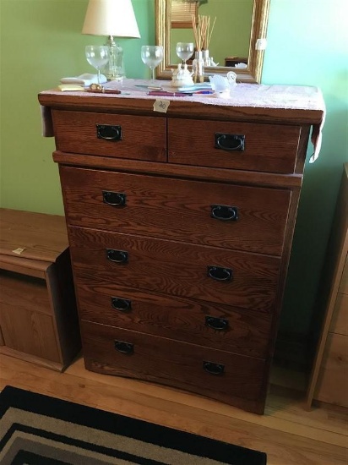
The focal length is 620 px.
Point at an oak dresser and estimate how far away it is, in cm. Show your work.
Pixel: (183, 229)
Edge pixels: (178, 97), (188, 389)
Span in the image = sqrt((188 - 178)^2 + (389 - 97)^2) = 292 px
True span ≈ 113.9 cm
Depth = focal length * true span / span in the image = 620 * 113.9 / 292 = 241.8 cm
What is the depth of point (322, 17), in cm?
245.0
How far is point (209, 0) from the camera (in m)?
2.529
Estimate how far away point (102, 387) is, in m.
2.880
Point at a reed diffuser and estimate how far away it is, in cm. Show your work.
Pixel: (201, 45)
Edge pixels: (198, 81), (203, 15)
Span in the image = sqrt((203 - 198)^2 + (81 - 15)^2) = 66 px
True span ≈ 27.3 cm
Depth = focal length * true span / span in the image = 620 * 27.3 / 66 = 256.5 cm
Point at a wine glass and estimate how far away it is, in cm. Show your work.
Pixel: (97, 57)
Edge pixels: (95, 45), (100, 84)
Span in the image = sqrt((100 - 95)^2 + (84 - 45)^2) = 39 px
True span ≈ 15.8 cm
Depth = focal length * true span / span in the image = 620 * 15.8 / 39 = 251.2 cm
